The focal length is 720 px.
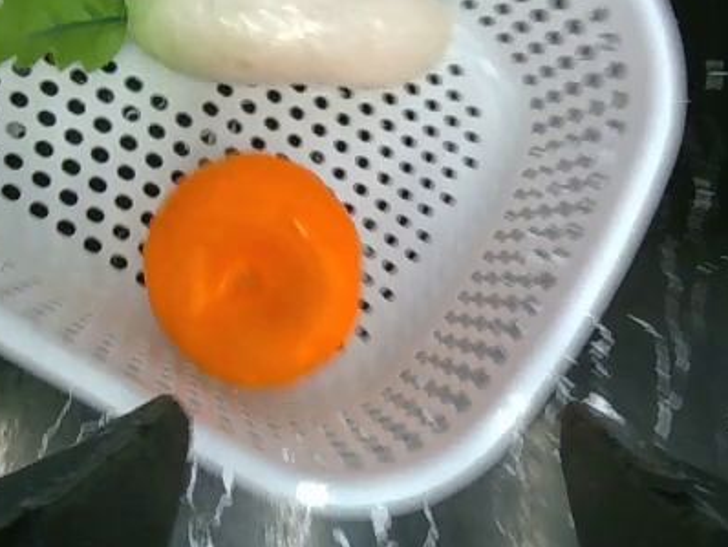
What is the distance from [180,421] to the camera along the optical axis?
5.33 inches

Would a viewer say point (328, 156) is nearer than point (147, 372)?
No

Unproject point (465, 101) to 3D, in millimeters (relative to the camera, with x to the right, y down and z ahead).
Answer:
(48, -80, 338)

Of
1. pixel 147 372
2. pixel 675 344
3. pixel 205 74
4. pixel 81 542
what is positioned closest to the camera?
pixel 81 542

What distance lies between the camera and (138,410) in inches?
5.17

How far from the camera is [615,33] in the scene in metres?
0.284

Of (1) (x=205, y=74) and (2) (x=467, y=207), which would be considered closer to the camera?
(1) (x=205, y=74)

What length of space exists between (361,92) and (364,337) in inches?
4.33

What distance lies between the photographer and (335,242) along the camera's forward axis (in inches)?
10.02

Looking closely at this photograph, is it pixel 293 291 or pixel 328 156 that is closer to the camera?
pixel 293 291

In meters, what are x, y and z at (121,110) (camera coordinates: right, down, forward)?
(-0.098, -0.066, 0.297)

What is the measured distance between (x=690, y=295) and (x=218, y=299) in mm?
257

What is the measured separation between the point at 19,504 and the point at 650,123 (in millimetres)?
255

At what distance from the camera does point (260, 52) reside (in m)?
0.264

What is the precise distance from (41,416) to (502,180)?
22.5 cm

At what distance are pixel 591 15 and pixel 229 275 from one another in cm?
17.8

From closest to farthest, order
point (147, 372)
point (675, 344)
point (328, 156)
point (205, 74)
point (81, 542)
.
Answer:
point (81, 542), point (147, 372), point (205, 74), point (328, 156), point (675, 344)

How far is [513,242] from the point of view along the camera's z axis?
0.310 metres

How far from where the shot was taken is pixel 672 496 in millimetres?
90

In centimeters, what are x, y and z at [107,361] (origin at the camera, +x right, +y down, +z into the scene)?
(-8.0, 2.8, 22.3)

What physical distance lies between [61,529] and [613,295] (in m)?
0.322

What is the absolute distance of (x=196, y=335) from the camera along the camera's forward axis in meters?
0.248

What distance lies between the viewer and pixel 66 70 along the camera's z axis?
11.51 inches
